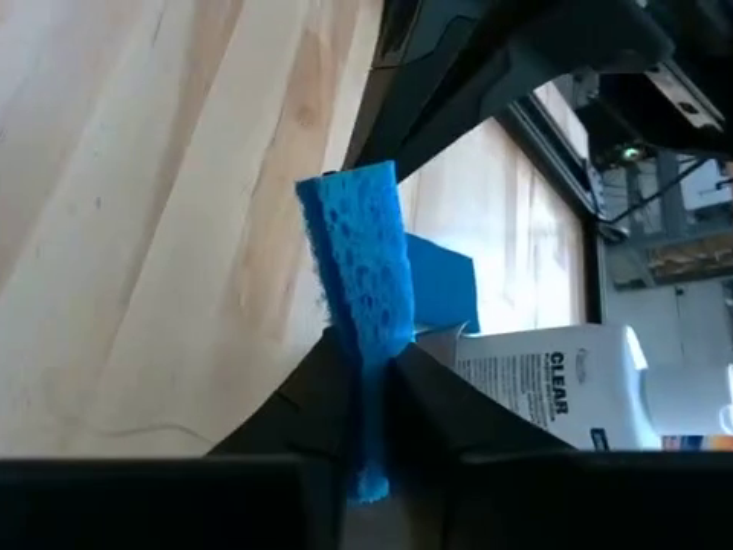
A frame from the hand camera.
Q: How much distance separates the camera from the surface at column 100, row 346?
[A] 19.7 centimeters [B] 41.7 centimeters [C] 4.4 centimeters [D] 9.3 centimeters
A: A
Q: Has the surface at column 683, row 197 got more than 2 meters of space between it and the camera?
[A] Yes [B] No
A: A
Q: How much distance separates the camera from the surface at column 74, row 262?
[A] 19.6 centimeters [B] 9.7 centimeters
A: A
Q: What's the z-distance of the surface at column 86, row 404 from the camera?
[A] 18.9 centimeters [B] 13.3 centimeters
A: A
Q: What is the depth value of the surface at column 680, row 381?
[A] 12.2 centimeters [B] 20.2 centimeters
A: B
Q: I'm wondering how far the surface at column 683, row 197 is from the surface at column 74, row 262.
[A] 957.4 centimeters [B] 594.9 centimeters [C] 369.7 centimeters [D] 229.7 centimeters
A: C
